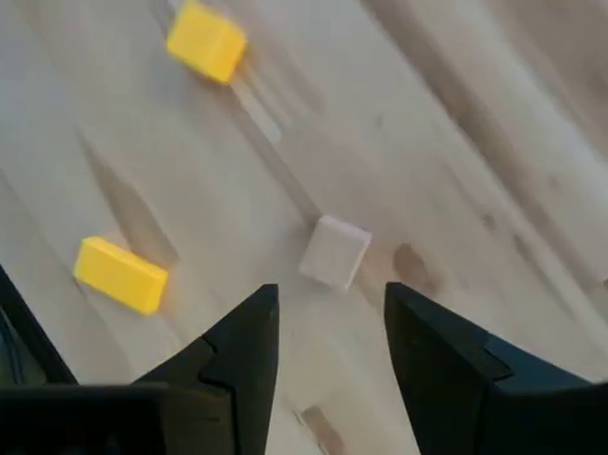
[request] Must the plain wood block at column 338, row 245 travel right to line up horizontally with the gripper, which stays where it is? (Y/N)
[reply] N
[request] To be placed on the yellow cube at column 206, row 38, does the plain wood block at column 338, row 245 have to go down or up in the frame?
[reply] up
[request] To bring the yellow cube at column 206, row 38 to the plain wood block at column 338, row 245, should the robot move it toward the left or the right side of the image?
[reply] right
